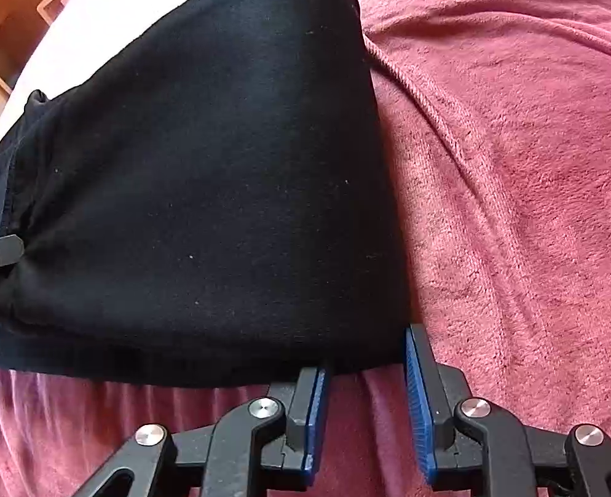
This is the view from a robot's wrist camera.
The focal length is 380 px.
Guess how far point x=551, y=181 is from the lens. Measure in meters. I'd say 0.130 meters.
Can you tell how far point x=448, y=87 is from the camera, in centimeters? That's 16.5 centimeters.
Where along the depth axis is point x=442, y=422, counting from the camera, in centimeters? The camera is 6.9 centimeters from point x=442, y=422.
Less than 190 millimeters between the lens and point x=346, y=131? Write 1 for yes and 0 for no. 1
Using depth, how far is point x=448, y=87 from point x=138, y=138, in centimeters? It comes to 14.6 centimeters.
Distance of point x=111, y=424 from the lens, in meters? 0.151 meters or so.
